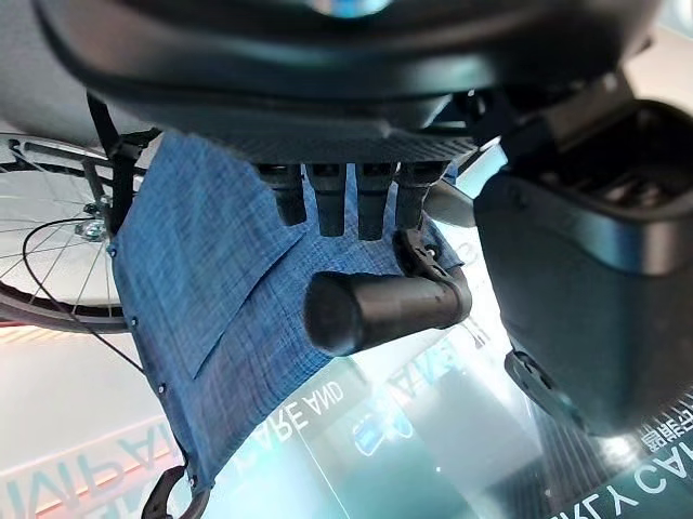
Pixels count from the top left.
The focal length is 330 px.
Depth to the spot at [592, 349], please. Answer in a sentence.
Answer:
The spot at [592, 349] sits about 6.2 cm away.
Tell me the distance from the viewpoint to the spot at [212, 223]. Tell me briefly.
Answer:
Roughly 35.4 cm.
What's the z-distance of the spot at [73, 87] from the camera? Tell me briefly.
Answer:
47.3 cm from the camera.
